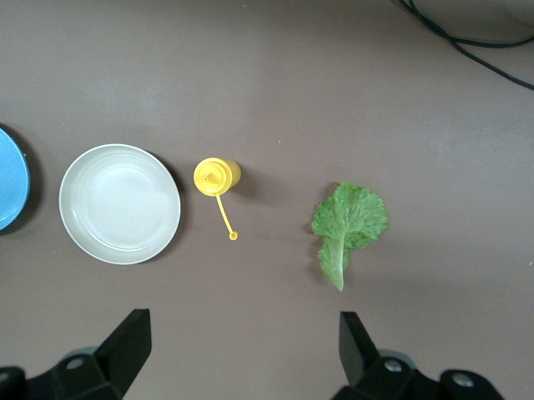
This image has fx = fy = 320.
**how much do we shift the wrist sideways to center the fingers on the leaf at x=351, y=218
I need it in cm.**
right by 14.9 cm

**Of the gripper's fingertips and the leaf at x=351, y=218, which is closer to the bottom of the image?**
the gripper's fingertips

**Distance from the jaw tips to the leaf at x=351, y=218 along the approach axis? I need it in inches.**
14.3 in

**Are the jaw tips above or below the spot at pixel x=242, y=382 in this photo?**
above

